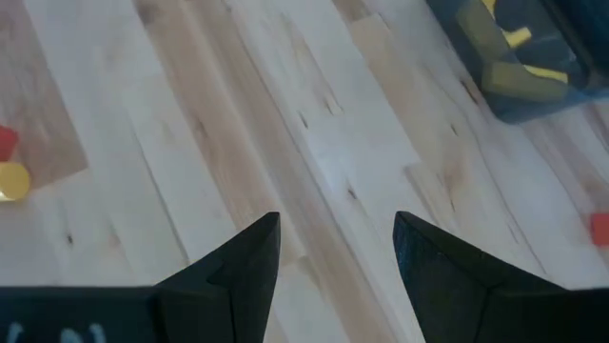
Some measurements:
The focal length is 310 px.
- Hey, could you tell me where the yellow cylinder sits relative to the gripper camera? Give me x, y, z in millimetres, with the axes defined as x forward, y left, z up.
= (237, 230, 2)
